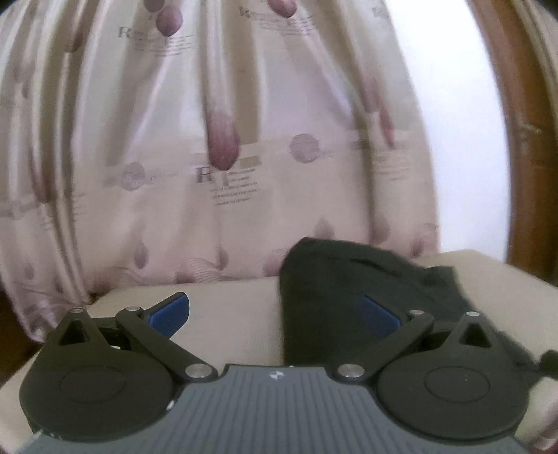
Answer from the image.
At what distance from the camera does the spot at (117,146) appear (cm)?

Approximately 58.1 centimeters.

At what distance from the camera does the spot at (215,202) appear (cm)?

Approximately 60.8 centimeters.

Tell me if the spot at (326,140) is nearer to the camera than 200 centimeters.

Yes.

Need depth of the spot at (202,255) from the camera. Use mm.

Approximately 679 millimeters.

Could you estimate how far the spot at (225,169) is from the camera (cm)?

Approximately 57.0 centimeters.

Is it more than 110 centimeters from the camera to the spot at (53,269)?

No.

